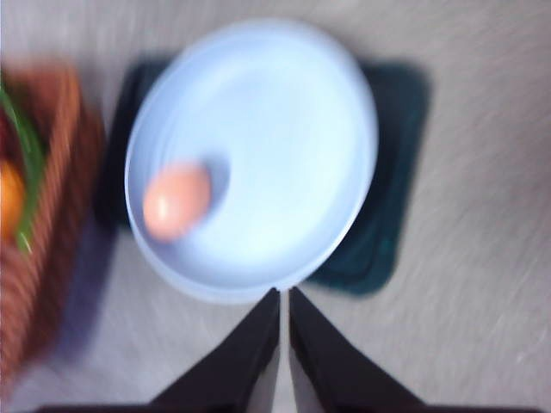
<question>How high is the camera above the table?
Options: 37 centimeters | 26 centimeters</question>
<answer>26 centimeters</answer>
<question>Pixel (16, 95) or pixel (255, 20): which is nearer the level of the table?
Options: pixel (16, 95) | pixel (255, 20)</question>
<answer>pixel (255, 20)</answer>
